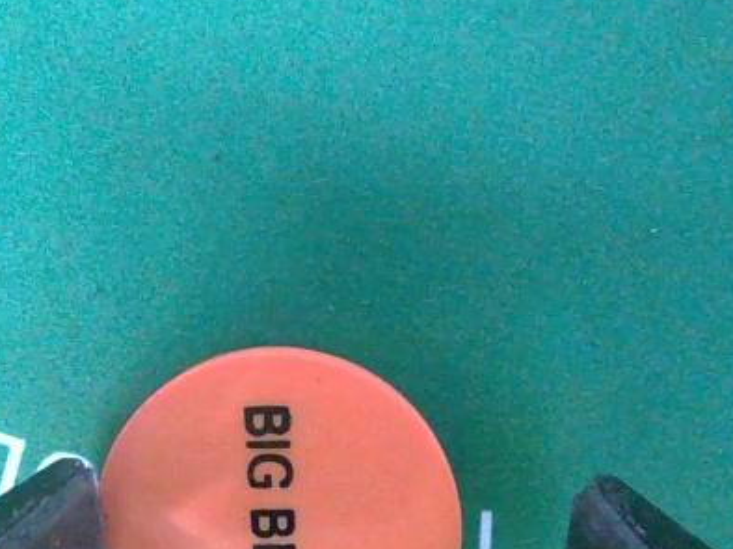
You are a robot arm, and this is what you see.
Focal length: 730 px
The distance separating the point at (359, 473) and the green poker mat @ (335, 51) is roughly 0.054 meters.
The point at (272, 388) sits 0.091 meters from the camera.
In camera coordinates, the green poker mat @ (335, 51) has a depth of 0.094 meters.
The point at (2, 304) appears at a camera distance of 0.095 meters.
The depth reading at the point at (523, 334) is 0.101 meters.
